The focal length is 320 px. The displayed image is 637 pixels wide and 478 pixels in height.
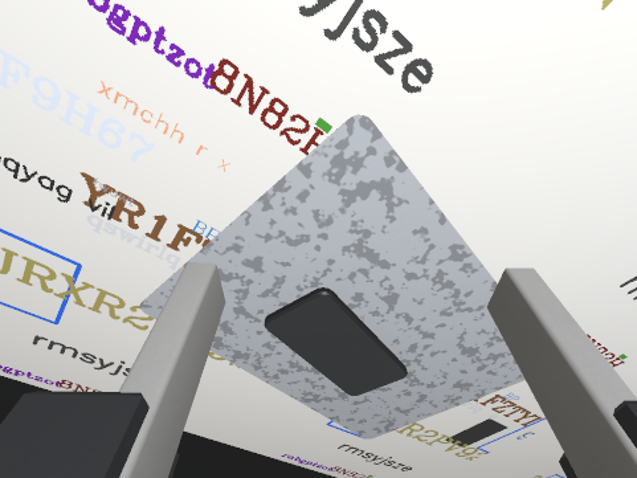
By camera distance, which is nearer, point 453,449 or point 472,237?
point 472,237

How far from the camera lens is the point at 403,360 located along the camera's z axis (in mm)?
312

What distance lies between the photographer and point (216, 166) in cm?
20.0

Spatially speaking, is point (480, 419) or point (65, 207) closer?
point (65, 207)

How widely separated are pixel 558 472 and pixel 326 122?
0.603 meters

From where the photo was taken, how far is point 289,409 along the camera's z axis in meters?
0.366

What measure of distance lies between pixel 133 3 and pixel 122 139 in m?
0.071

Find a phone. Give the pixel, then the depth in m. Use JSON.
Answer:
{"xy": [335, 342], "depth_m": 0.283}

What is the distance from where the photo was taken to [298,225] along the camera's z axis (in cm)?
22.4

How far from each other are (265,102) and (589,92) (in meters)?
0.178

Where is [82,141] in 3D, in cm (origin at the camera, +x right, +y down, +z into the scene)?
(-14.0, -5.8, 19.2)

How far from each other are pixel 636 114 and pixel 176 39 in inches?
9.99

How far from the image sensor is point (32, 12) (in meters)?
0.157

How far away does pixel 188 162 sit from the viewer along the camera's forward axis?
0.652 ft

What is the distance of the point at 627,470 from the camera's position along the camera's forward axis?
4.6 centimetres

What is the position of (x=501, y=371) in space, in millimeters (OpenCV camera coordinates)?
(185, 134, 321)

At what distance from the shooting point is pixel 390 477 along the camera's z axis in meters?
0.476

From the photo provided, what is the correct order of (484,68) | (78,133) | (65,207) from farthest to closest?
(65,207), (78,133), (484,68)
